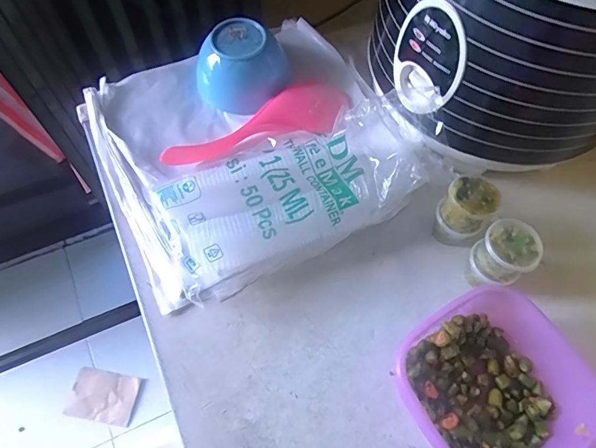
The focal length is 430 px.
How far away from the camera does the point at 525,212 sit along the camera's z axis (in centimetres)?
41.5

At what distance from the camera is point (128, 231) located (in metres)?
0.386

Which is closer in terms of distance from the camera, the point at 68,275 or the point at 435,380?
the point at 435,380

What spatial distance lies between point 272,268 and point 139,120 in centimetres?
20.7

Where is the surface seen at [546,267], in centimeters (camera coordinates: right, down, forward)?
(22.4, 3.9, 38.6)

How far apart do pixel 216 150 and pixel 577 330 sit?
355 mm

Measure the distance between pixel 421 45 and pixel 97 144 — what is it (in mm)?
306

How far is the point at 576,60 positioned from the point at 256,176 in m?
0.259

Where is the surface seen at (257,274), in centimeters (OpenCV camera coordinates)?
(-3.5, 4.4, 37.3)

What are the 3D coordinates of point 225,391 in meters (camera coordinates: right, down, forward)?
(-0.056, 0.129, 0.330)

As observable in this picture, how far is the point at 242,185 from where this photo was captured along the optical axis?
35.9 cm

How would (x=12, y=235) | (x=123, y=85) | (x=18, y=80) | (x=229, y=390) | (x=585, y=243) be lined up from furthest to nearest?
(x=12, y=235) → (x=18, y=80) → (x=123, y=85) → (x=585, y=243) → (x=229, y=390)

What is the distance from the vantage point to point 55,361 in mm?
1180

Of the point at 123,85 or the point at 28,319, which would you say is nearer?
the point at 123,85

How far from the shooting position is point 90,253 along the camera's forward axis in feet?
4.547

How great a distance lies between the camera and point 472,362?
33.7 cm

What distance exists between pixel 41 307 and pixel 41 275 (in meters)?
0.113

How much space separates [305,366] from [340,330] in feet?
0.132

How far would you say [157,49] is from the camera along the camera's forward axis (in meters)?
0.605

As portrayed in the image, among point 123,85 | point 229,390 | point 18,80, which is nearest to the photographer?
point 229,390

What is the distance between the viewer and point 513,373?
33.5 cm

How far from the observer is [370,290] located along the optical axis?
1.214ft
